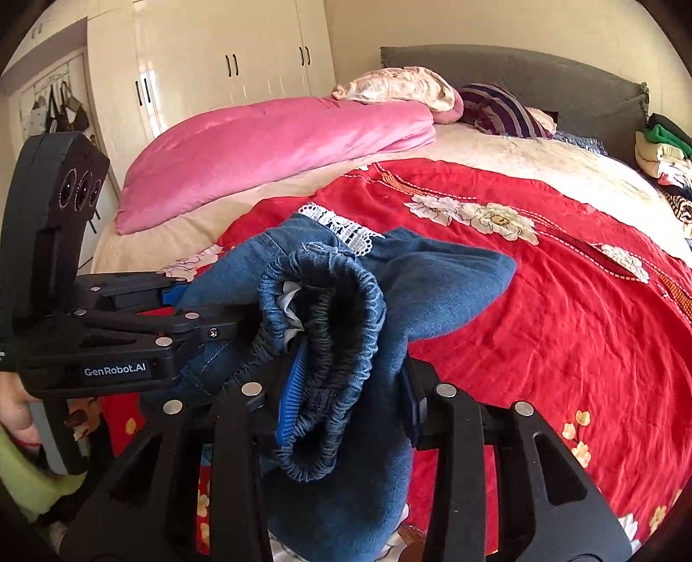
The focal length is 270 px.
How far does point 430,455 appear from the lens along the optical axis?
133 millimetres

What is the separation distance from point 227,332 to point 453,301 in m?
0.105

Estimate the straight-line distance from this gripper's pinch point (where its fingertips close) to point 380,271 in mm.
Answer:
52

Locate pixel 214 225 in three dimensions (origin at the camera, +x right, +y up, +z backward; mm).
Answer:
(-246, 93, -451)

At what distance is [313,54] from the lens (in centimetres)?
199.7

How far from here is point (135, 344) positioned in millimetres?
70

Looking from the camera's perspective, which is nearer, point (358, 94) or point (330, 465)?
point (330, 465)

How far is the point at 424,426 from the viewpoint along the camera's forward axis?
6.6cm

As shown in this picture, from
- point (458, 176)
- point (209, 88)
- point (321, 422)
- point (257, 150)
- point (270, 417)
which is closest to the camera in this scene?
point (270, 417)

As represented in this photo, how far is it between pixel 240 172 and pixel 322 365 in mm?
606

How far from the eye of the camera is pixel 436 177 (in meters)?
0.468

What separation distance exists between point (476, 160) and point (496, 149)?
239 millimetres

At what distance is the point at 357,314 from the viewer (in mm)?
100

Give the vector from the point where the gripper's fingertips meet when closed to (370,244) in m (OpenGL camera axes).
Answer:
(0.016, 0.058, -0.053)

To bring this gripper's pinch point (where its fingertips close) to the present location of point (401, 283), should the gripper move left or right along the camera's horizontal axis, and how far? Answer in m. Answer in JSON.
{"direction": "right", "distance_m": 0.027}

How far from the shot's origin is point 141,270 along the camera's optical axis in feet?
1.167

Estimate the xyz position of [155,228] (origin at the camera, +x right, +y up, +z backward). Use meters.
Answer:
(-0.456, 0.113, -0.514)

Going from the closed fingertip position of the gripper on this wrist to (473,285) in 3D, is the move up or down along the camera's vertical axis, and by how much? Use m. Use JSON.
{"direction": "up", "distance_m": 0.032}

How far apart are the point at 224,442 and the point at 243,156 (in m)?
0.658

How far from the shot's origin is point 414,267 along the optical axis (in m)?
0.140

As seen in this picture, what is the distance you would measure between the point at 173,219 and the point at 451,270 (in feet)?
2.081

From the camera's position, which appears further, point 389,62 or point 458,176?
point 389,62

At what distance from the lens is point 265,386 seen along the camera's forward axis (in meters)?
0.076

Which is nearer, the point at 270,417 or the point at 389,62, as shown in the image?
the point at 270,417

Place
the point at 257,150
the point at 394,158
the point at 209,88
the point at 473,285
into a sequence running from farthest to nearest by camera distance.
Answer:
the point at 209,88, the point at 394,158, the point at 257,150, the point at 473,285

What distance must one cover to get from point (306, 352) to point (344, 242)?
9.9 cm

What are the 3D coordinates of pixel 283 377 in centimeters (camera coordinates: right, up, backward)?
(-2.0, -3.3, -8.0)
